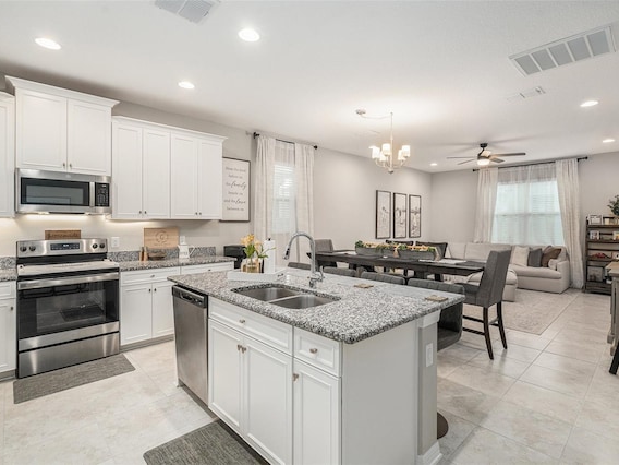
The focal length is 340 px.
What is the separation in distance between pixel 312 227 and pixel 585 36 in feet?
13.3

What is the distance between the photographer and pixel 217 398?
229 centimetres

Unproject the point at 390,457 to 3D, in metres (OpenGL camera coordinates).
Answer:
(0.40, -1.11, -1.66)

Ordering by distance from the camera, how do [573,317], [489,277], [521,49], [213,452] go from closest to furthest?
[213,452]
[521,49]
[489,277]
[573,317]

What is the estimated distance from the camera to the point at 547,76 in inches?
121

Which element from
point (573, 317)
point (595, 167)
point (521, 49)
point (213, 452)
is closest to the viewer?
point (213, 452)

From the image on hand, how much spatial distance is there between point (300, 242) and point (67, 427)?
146 inches

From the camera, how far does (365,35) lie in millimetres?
2463

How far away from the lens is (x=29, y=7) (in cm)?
227

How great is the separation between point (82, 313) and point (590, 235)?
8196mm

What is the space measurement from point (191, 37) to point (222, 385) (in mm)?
2476

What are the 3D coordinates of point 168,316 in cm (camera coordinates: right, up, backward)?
(-157, -93, -388)

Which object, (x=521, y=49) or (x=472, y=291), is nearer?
(x=521, y=49)

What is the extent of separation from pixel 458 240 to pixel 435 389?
722 cm

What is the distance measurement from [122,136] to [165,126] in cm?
47

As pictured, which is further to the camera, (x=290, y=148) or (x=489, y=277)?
(x=290, y=148)

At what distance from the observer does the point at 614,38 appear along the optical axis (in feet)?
7.86

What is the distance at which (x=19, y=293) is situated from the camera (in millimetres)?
2971

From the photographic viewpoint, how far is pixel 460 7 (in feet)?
6.93

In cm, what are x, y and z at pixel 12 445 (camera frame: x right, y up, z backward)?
(-180, -130, -215)

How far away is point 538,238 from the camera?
713 centimetres

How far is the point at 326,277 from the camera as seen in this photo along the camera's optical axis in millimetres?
2826

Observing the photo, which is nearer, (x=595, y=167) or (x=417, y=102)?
(x=417, y=102)
